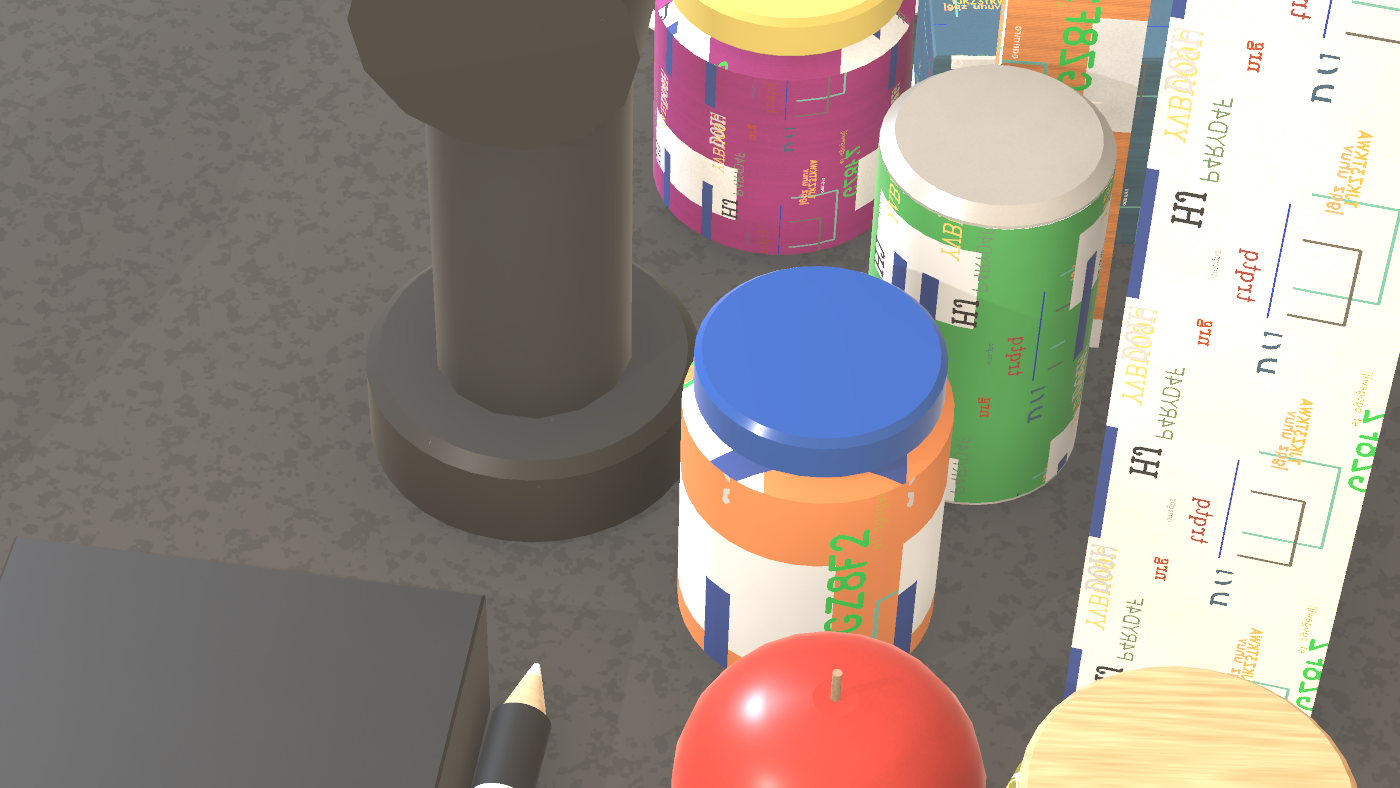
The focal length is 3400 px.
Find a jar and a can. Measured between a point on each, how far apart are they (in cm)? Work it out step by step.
Jar: at (812, 463), depth ≈ 88.8 cm
Can: at (999, 258), depth ≈ 93.1 cm
Offset across the image ≈ 7.6 cm
Depth offset = 93.1 − 88.8 = 4.3 cm
Distance = √(offset across the image² + depth offset²) = √(7.6² + 4.3²) = 8.7 cm
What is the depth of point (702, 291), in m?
1.069
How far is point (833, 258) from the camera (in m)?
1.081
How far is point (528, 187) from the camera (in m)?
0.917
